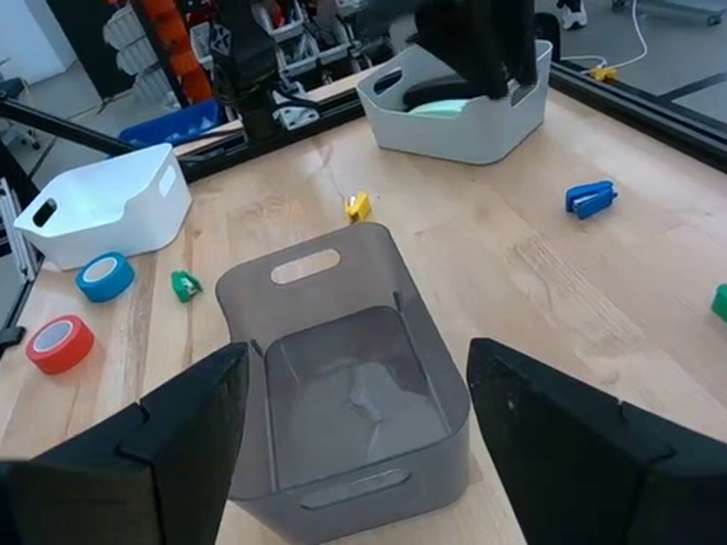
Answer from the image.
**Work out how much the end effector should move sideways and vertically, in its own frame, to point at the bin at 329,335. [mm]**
right: 5 mm, then down: 136 mm

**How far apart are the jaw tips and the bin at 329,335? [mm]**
304 mm

